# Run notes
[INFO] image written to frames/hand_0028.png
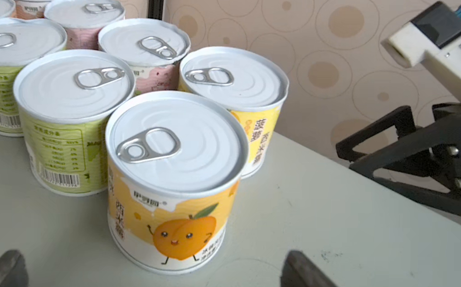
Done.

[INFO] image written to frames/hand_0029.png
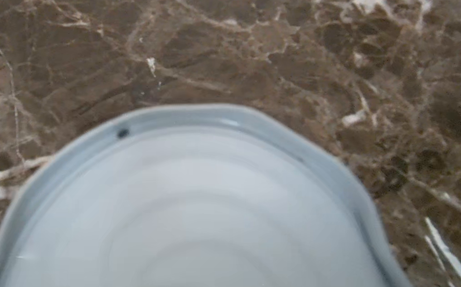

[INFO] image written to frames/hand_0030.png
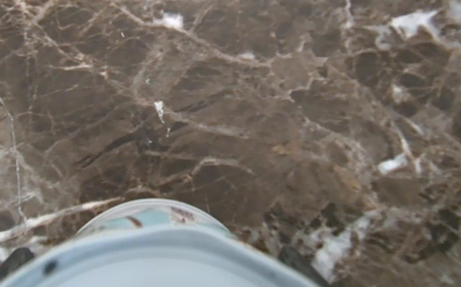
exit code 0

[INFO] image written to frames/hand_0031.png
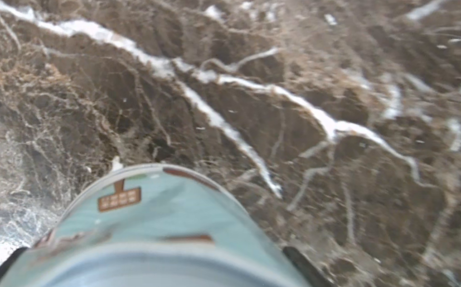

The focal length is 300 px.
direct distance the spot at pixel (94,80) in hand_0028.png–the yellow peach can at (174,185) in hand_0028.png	3.6 inches
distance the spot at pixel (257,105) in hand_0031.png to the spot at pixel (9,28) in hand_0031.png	5.4 inches
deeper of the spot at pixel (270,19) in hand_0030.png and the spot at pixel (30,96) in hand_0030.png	the spot at pixel (270,19) in hand_0030.png
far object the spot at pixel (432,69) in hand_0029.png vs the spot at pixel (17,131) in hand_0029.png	the spot at pixel (432,69) in hand_0029.png
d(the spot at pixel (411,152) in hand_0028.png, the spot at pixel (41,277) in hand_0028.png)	10.3 inches
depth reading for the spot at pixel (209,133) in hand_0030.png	4.5 inches
